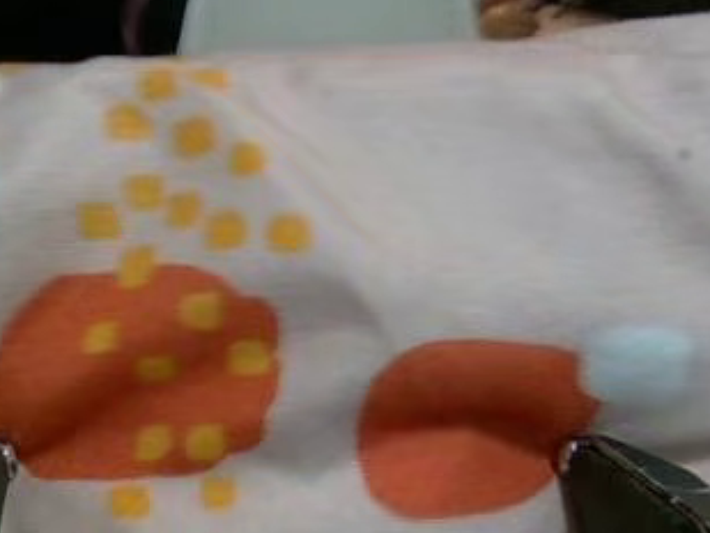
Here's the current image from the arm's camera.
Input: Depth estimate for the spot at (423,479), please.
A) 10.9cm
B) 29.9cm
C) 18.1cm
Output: A
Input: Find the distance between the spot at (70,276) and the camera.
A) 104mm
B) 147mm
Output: A
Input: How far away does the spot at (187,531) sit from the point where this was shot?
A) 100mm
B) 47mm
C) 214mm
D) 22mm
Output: A
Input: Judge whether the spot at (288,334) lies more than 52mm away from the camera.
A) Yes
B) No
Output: A
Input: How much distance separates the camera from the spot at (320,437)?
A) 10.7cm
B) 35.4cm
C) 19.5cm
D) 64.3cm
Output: A
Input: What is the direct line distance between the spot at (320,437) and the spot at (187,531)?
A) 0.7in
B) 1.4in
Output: A
